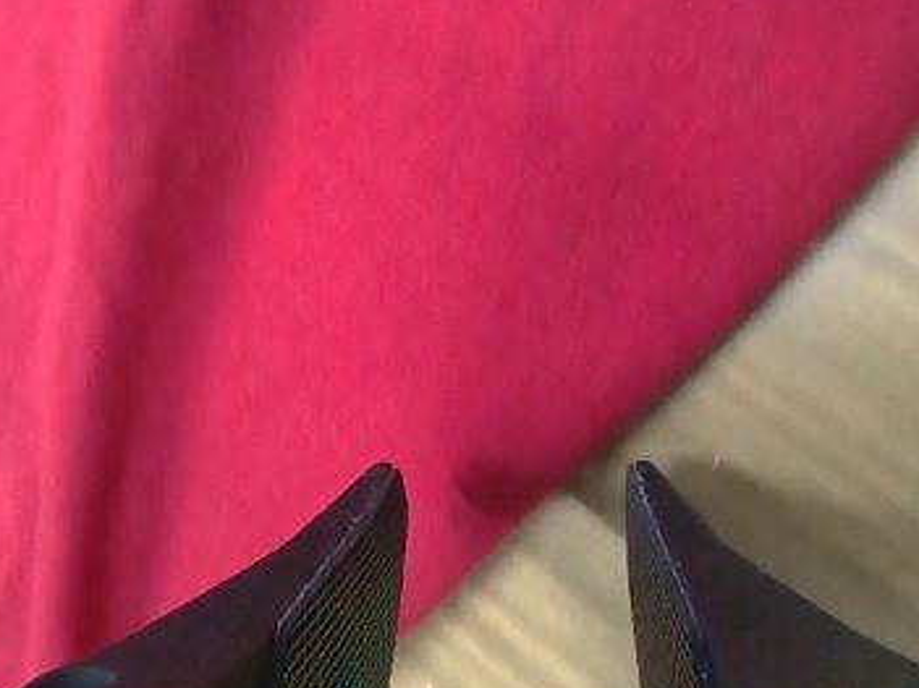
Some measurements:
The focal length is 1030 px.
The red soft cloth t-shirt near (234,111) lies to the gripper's left.
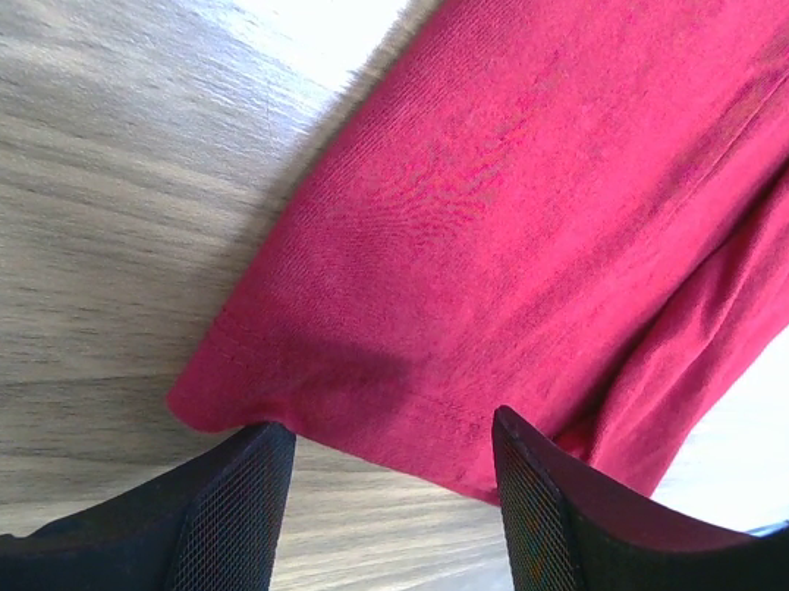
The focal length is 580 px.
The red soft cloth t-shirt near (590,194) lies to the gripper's right.
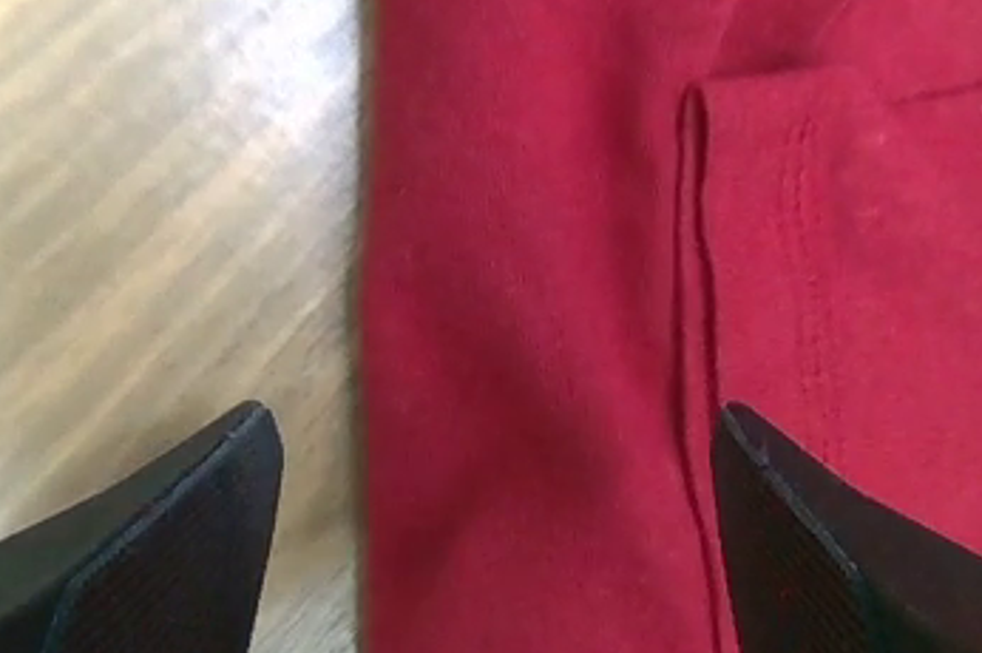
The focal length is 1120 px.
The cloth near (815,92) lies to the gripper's right.
